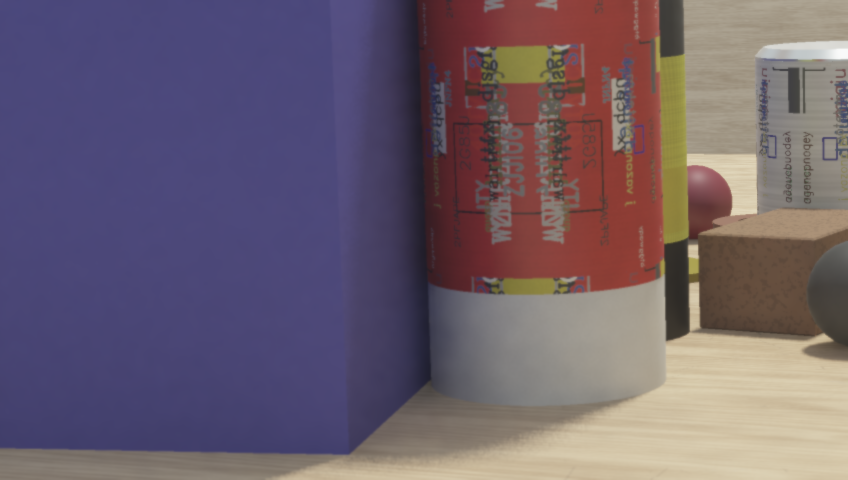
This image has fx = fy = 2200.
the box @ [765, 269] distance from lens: 90.1 cm
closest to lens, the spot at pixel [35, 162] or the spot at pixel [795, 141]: the spot at pixel [35, 162]
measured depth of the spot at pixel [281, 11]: 70.4 cm
